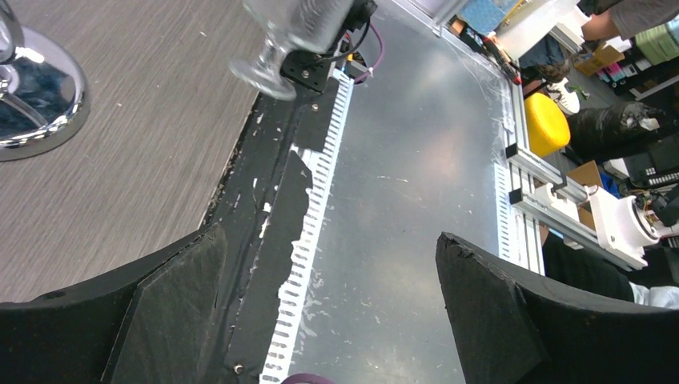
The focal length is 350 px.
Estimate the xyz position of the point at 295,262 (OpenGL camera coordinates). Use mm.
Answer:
(-52, -81, -407)

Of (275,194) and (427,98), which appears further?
(427,98)

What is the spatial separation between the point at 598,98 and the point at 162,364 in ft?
14.950

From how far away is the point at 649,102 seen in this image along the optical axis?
12.354 feet

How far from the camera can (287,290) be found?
39.0 centimetres

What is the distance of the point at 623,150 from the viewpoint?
8.700ft

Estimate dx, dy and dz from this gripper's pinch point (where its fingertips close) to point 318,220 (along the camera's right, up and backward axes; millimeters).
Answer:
(-24, -17, -295)

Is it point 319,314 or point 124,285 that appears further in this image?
point 319,314

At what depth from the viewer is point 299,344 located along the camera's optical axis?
37.4 cm

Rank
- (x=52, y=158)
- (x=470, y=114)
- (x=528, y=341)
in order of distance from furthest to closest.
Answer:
(x=470, y=114) → (x=52, y=158) → (x=528, y=341)

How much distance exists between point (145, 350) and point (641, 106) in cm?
350.6

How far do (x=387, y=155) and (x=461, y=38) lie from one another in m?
0.467

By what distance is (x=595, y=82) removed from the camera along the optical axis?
12.294ft

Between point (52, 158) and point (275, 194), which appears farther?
point (275, 194)

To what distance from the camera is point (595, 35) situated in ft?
3.992

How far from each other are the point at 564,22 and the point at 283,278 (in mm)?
1322

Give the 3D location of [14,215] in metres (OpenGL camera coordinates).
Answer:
(-0.281, -0.020, -0.297)

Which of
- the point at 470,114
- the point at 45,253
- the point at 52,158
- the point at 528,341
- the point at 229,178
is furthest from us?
the point at 470,114

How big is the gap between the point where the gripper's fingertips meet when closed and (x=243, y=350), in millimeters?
257

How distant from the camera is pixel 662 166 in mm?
2685

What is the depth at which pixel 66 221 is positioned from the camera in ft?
1.027

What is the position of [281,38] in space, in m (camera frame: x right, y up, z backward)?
(-0.040, 0.105, -0.236)

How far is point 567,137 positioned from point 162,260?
239.9 centimetres

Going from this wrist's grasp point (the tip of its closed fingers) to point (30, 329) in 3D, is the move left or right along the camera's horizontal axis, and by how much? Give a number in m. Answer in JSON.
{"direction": "left", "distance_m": 0.045}

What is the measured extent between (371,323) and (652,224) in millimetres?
721

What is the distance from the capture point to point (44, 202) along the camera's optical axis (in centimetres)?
31.0

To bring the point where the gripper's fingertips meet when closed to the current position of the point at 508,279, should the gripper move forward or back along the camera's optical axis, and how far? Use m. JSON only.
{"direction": "back", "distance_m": 0.060}
